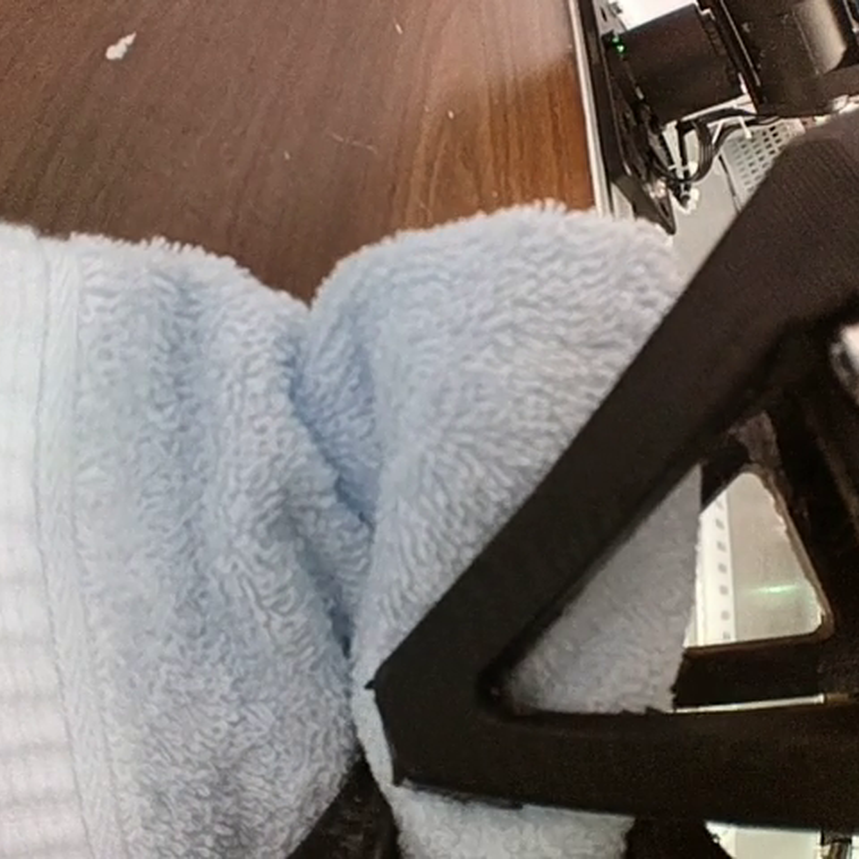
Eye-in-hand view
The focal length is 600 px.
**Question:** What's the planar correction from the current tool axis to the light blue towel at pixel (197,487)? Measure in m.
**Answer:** left 0.038; up 0.054

